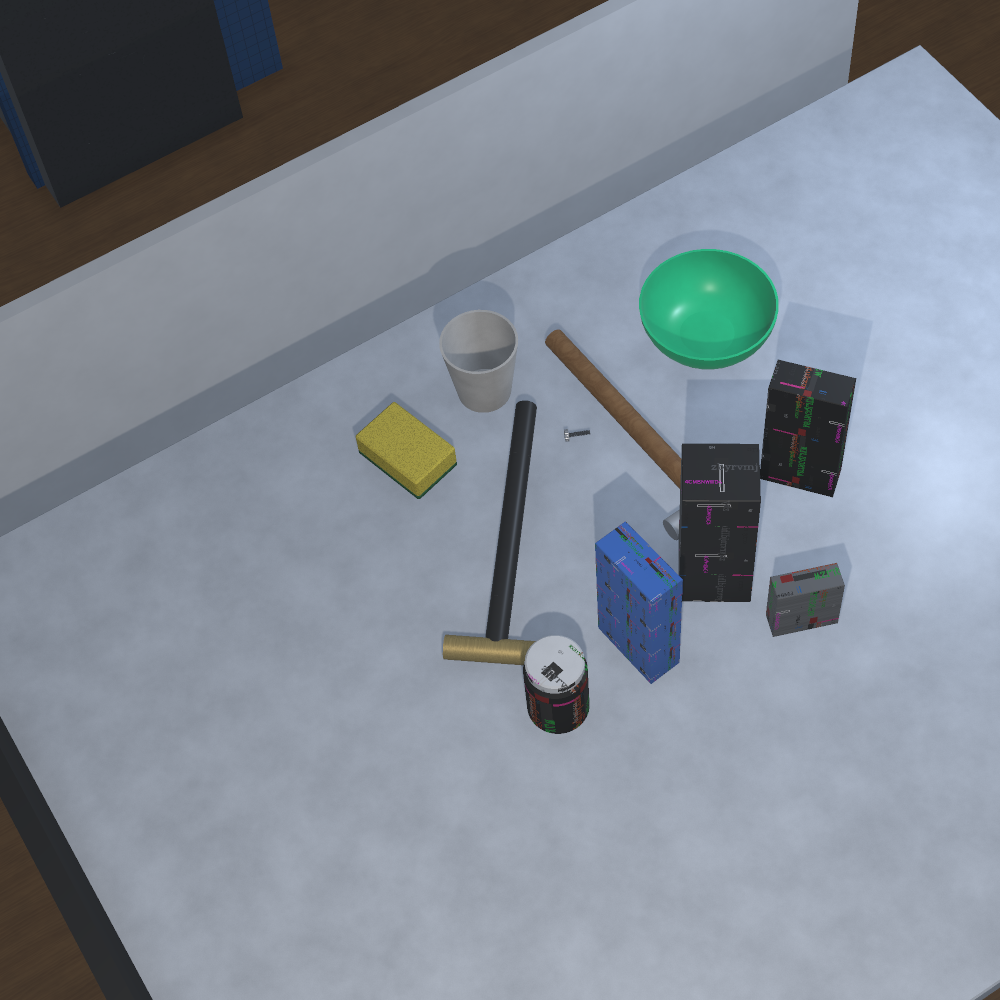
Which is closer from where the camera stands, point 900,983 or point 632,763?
point 900,983

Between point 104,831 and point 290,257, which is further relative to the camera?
point 290,257

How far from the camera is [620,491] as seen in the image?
2199 mm

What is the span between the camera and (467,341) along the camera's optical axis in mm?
2253

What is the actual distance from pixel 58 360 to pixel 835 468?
906 millimetres

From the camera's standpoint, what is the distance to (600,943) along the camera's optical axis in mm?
1926

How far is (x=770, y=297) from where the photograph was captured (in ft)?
7.447

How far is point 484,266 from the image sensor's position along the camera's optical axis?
8.535 ft

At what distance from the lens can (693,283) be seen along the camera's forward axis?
91.28 inches

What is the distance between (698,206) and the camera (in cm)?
240.7

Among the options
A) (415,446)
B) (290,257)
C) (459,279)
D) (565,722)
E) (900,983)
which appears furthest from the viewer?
(459,279)

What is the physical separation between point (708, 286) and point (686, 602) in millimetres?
421

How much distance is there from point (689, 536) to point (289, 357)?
2.392 feet

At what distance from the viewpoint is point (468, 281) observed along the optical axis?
2.607 m

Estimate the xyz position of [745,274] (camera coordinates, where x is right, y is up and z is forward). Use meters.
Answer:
(0.291, 0.267, 2.297)

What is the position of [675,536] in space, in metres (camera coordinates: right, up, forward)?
(0.195, -0.041, 2.149)

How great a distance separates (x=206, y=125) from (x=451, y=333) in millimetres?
1413
